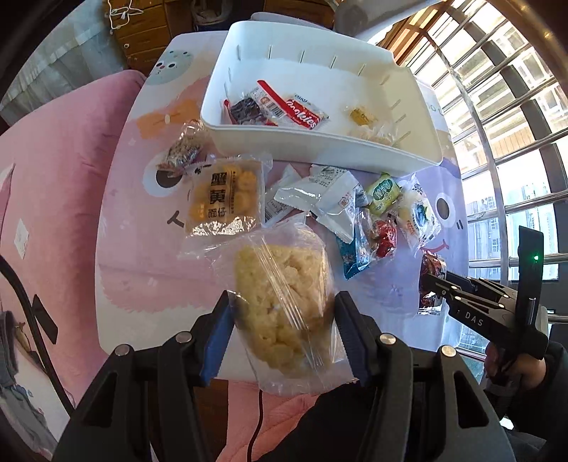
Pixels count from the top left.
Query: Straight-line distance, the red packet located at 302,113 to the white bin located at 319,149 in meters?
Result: 0.091
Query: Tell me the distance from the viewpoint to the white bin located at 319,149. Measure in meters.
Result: 0.247
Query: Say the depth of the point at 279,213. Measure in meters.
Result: 0.268
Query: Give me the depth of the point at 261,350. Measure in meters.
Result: 0.099
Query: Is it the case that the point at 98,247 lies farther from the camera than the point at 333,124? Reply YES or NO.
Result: NO
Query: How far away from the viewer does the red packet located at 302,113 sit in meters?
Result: 0.287
